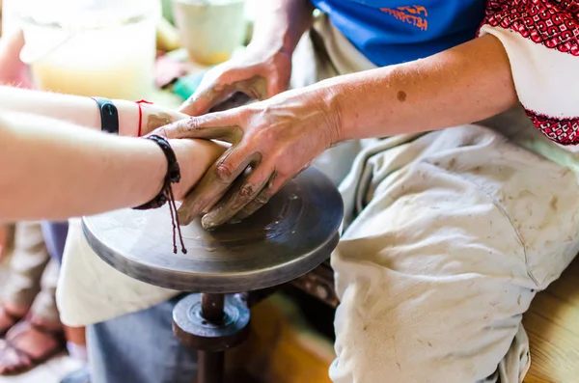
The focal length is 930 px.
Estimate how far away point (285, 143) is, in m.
0.84
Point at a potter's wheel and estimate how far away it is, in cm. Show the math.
Location: (228, 245)
Opposite edges: (100, 257), (338, 228)
Size in the image = sqrt((338 - 100)^2 + (257 - 228)^2) = 240 px
Real size ≈ 21.5 cm
Distance from the camera = focal length * real size / size in the image = 930 * 21.5 / 240 = 83.3 cm
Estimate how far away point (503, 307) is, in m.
0.87
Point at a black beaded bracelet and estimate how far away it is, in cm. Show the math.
Location: (167, 188)
Opposite edges: (160, 136), (175, 253)
Size in the image = sqrt((175 - 160)^2 + (253 - 136)^2) = 118 px
Real size ≈ 9.9 cm
Distance from the camera = focal length * real size / size in the image = 930 * 9.9 / 118 = 78.0 cm
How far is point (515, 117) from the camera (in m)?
0.99
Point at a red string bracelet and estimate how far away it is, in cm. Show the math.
Location: (141, 114)
Opposite edges: (138, 136), (143, 99)
Size in the image = sqrt((143 - 138)^2 + (136 - 99)^2) = 37 px
Real size ≈ 3.7 cm
Distance from the camera = focal length * real size / size in the image = 930 * 3.7 / 37 = 93.0 cm
